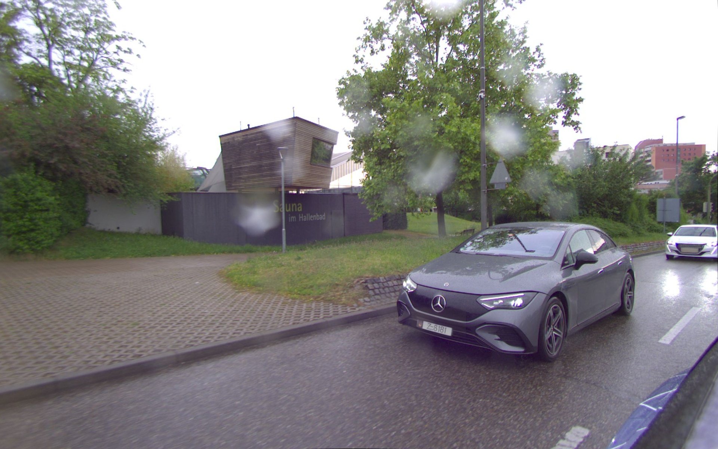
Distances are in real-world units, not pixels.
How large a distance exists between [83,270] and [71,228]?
6279mm

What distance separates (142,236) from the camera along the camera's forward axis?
56.4 feet

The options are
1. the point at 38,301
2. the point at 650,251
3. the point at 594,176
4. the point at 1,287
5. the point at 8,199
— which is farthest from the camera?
the point at 594,176

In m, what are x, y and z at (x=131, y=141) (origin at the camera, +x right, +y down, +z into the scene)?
(-9.78, -3.32, 16.33)

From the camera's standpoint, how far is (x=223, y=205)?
20358 mm

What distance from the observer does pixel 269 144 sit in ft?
71.2

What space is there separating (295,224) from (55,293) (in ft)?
58.5

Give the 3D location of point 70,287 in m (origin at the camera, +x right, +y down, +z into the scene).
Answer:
(-5.64, 1.29, 7.38)

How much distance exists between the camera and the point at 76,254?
507 inches

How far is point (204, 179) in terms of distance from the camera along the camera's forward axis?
24.5 metres

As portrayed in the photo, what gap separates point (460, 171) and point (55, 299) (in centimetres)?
1205

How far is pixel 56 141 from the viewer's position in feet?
40.4

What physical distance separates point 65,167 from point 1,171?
1.69 m

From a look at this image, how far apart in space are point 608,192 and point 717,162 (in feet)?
113

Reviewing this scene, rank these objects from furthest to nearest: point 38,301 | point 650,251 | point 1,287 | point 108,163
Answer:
point 650,251, point 108,163, point 1,287, point 38,301

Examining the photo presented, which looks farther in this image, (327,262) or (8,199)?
(8,199)

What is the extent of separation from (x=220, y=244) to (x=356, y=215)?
44.4 feet

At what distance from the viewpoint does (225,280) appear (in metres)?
8.23

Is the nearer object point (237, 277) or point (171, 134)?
point (237, 277)

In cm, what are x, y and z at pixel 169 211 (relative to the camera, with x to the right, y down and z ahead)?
(-967, -41, 1946)

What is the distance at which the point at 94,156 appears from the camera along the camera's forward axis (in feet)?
54.0

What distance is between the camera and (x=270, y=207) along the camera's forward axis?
22.9 m

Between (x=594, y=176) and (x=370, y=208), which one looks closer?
(x=370, y=208)
